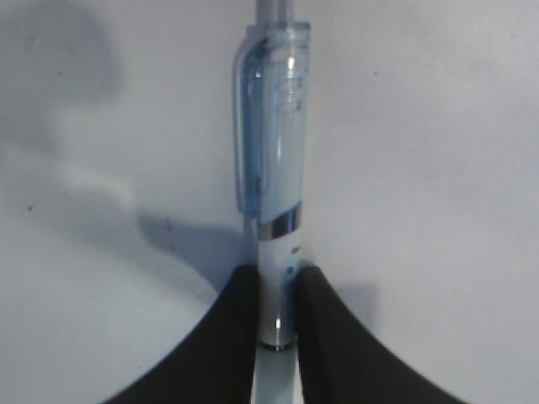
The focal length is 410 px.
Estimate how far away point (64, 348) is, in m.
0.124
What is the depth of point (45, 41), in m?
0.098
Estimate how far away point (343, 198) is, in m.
0.112
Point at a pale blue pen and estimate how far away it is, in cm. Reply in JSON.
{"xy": [272, 62], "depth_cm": 9.4}
